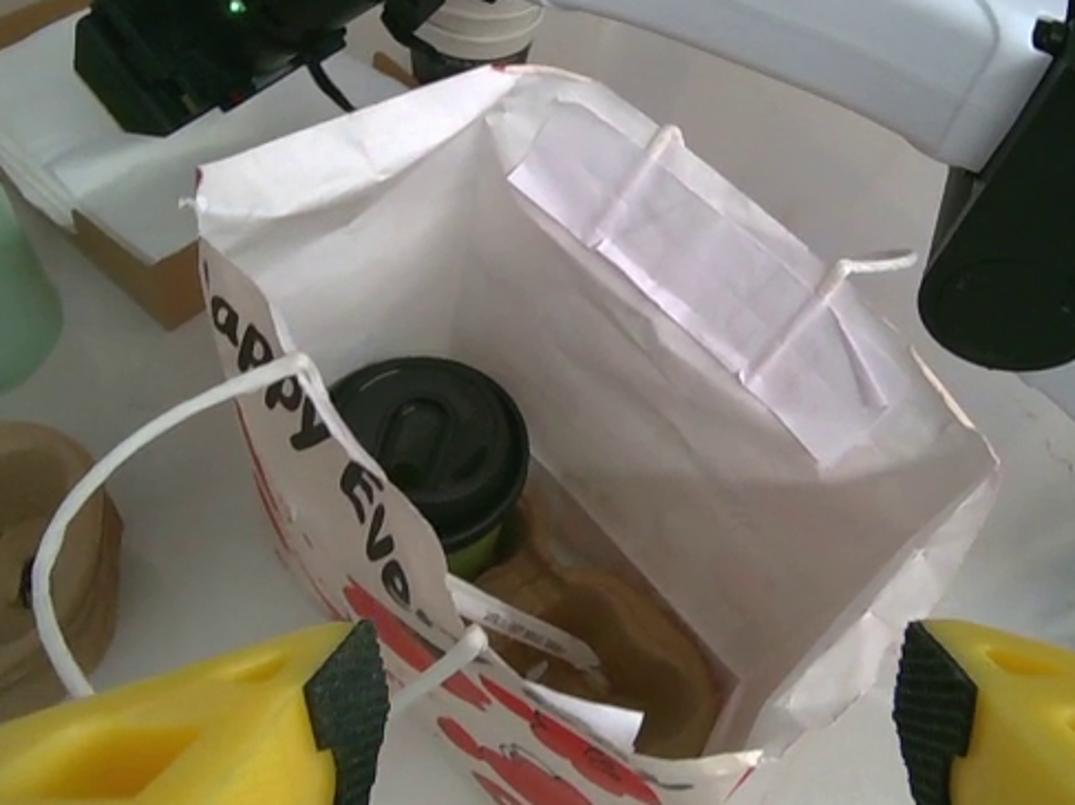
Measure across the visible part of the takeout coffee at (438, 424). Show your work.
Actual size ≈ 8.2 cm
Opposite edges: (393, 361), (509, 522)
Size in the image = √((509 − 393)² + (522 − 361)²) = 198 px
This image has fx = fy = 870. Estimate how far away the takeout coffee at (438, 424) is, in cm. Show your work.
Distance = focal length × actual size / size in the image = 870 × 8.2 / 198 = 36.0 cm
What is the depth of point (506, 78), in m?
0.283
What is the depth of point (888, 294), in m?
0.625
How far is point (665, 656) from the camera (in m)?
0.401
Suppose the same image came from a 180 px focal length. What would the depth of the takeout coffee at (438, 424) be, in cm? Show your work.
Distance = focal length × actual size / size in the image = 180 × 8.2 / 198 = 7.5 cm
